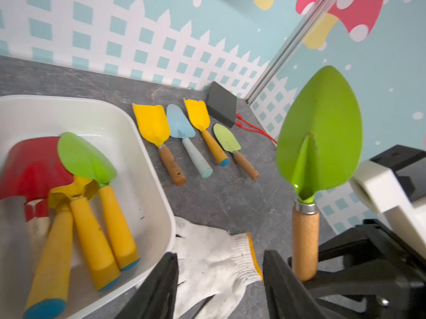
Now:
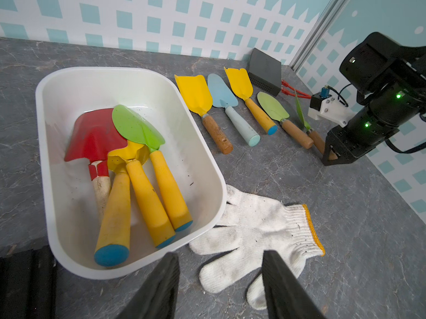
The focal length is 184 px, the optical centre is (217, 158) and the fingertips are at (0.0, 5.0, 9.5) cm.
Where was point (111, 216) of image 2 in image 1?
[48, 265]
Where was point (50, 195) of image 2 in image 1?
out of view
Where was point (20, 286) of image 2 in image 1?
out of view
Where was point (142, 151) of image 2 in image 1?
[89, 186]
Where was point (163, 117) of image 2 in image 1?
[116, 146]
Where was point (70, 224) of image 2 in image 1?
out of view
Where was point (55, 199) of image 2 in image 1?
out of view
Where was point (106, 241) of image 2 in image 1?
[40, 296]
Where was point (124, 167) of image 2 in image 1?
[67, 204]
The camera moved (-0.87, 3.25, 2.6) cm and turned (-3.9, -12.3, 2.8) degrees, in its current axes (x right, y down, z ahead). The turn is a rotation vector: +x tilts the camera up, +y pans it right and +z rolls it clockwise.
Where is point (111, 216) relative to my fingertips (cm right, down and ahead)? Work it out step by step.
In image 1: (48, 265)
Lens distortion: small, but non-square pixels can throw off triangulation
Estimated depth ≈ 17.1 cm
Right of the camera ≈ -9.9 cm
Down from the camera ≈ 5.0 cm
From the fingertips = (right, down, depth) - fingertips = (-9.9, 5.0, 17.1) - (0.0, 5.0, 9.5) = (-9.9, 0.0, 7.6) cm
Between the fingers? no
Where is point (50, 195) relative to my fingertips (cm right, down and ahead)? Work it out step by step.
In image 1: out of view, so can't triangulate
Estimated depth ≈ 15.3 cm
Right of the camera ≈ -14.0 cm
Down from the camera ≈ 2.9 cm
From the fingertips = (right, down, depth) - fingertips = (-14.0, 2.9, 15.3) - (0.0, 5.0, 9.5) = (-14.0, -2.1, 5.8) cm
Between the fingers? no
